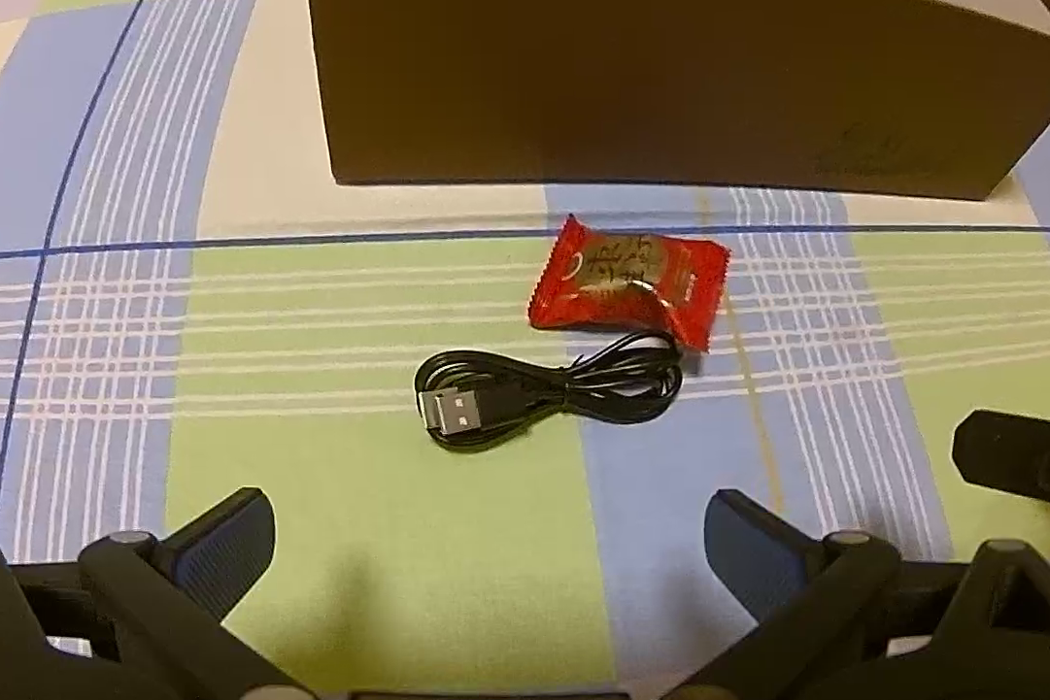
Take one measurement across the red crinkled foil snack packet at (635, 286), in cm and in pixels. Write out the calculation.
Actual size ~ 6.8 cm
Edges: (544, 270), (718, 302)
Apparent size = sqrt((718 - 544)**2 + (302 - 270)**2) = 177 px
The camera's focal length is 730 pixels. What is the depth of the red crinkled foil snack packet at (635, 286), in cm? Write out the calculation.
Depth = focal length * actual size / apparent size = 730 * 6.8 / 177 = 28.0 cm
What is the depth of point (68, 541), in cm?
21.8
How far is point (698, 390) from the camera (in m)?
0.268
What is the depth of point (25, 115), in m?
0.308
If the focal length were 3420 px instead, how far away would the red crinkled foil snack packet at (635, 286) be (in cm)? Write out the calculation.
Depth = focal length * actual size / apparent size = 3420 * 6.8 / 177 = 131.4 cm
